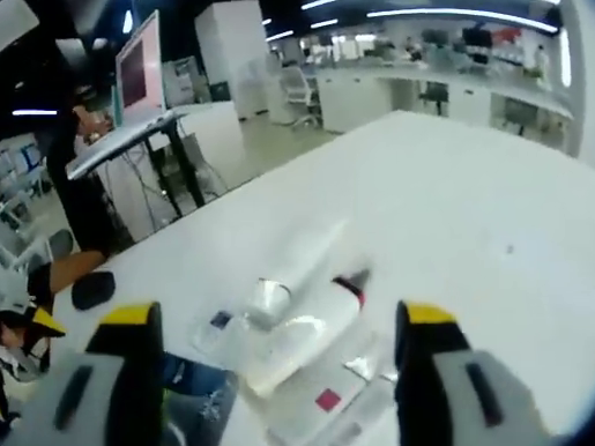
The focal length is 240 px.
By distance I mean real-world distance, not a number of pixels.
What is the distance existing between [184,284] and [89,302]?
0.572 ft

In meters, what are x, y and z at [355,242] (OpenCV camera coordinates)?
(0.076, 0.026, 0.312)

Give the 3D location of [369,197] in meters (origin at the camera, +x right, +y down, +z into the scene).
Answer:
(0.118, -0.041, 0.388)

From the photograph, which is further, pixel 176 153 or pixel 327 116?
pixel 327 116

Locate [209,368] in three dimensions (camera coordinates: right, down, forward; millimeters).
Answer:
(-80, 143, 194)

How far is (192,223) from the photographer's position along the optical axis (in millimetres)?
408

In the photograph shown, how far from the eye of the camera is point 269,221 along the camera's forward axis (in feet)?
1.240

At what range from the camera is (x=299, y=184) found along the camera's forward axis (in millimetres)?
457

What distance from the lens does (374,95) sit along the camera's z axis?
2.168m

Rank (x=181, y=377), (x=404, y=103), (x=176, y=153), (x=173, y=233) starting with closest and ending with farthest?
(x=181, y=377)
(x=173, y=233)
(x=176, y=153)
(x=404, y=103)

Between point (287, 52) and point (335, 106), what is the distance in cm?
273.2

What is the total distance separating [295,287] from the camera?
24.6cm

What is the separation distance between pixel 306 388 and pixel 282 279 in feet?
0.392

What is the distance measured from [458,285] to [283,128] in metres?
3.421

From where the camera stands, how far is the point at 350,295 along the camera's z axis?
0.208m

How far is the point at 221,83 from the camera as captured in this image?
3.868m

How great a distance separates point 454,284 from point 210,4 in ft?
16.594

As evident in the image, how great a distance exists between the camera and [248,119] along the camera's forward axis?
4216 millimetres

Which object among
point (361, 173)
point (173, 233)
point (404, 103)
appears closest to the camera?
point (173, 233)

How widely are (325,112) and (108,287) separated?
287.8 centimetres

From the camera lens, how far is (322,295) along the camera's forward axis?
0.214m

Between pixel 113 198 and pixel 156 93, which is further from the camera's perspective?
pixel 113 198

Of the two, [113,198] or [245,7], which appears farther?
[245,7]
